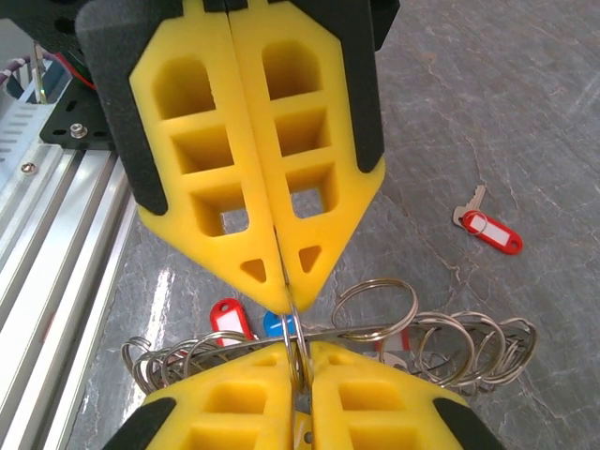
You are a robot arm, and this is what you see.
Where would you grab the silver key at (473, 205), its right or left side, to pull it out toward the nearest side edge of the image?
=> right
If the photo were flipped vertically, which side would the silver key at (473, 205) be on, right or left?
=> right
